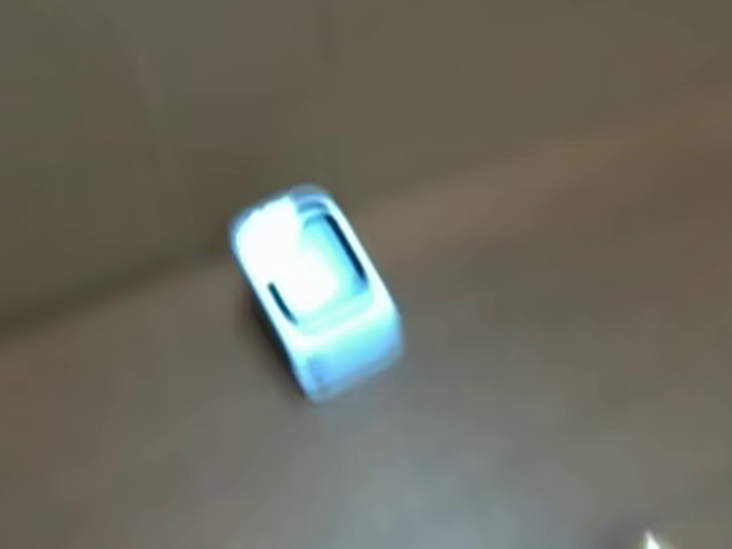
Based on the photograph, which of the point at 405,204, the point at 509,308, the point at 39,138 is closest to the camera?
the point at 39,138

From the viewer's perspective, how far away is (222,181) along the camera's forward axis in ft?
2.247

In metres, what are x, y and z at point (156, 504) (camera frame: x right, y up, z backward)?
(-0.156, -0.171, -0.599)

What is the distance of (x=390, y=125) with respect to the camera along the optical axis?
0.716 m

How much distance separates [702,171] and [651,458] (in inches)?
11.96

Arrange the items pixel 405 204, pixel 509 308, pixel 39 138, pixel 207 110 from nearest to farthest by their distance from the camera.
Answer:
pixel 39 138 < pixel 207 110 < pixel 509 308 < pixel 405 204

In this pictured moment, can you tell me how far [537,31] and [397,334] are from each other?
0.276m

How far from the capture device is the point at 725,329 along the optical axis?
68.0cm

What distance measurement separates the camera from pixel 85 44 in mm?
546

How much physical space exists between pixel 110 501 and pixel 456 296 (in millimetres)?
323

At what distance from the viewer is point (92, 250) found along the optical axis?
2.239 feet

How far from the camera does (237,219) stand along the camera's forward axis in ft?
2.378

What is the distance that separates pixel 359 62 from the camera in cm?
65.3

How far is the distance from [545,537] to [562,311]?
0.648 ft

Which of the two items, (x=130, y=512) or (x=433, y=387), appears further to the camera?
(x=433, y=387)

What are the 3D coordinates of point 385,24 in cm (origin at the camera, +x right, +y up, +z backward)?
(1.4, 18.5, -63.5)

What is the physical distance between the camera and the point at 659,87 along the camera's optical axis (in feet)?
2.725

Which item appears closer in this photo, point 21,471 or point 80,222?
point 21,471

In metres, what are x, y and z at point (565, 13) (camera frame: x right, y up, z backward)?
(0.164, 0.213, -0.703)

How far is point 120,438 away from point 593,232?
0.440 m

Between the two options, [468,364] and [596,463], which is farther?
[468,364]

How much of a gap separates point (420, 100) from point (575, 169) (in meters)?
0.176

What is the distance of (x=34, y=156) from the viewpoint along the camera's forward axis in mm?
593
